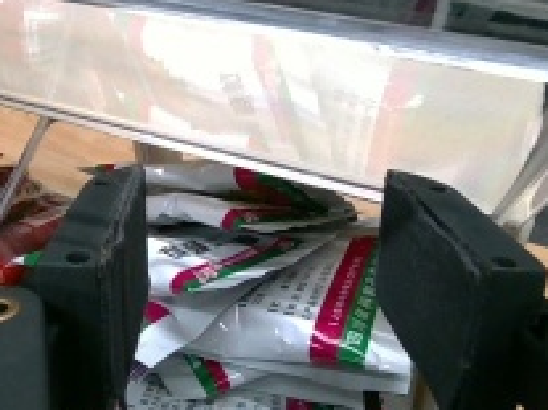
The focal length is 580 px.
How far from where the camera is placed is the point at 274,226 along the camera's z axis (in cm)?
16.3

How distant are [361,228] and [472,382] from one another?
0.391 feet

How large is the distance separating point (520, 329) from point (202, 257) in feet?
0.291

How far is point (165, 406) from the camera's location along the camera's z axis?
0.151 m

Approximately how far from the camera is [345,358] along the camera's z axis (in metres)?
0.141

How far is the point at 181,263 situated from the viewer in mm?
144

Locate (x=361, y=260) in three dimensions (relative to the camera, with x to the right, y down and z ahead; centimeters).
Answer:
(2.5, 1.6, 17.3)

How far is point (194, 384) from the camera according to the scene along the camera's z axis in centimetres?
15.2

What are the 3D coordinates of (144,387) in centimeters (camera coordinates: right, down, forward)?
(-3.6, 5.0, 15.7)

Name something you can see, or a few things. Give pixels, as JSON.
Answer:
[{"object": "lid", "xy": [186, 48]}]

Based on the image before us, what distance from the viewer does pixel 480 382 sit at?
0.255 feet

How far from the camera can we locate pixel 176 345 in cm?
13.8

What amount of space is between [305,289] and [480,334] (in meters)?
0.084

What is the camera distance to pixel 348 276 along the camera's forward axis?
164 mm

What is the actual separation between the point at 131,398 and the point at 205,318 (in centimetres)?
3.2
